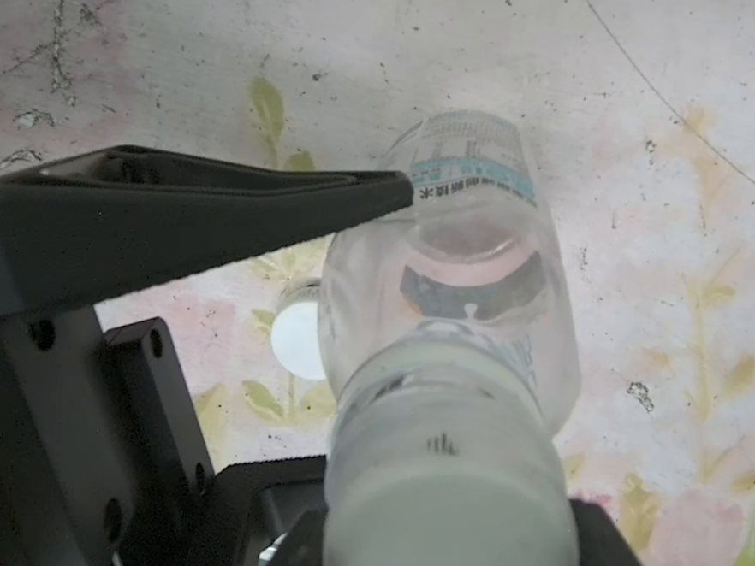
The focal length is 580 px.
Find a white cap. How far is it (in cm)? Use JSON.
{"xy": [294, 336], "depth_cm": 26.3}
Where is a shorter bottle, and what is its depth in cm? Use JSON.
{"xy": [431, 453], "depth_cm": 8.2}
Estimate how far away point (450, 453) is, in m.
0.082
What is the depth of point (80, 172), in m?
0.122
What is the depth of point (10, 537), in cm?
10.5
